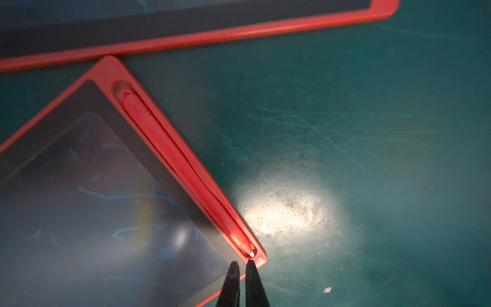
required lateral move for the tablet at column 79, row 192: Left.
up-down alignment to the tablet at column 79, row 192, tool frame: Up 3.5cm.
fingertip approach distance the tablet at column 79, row 192: 1.5cm.
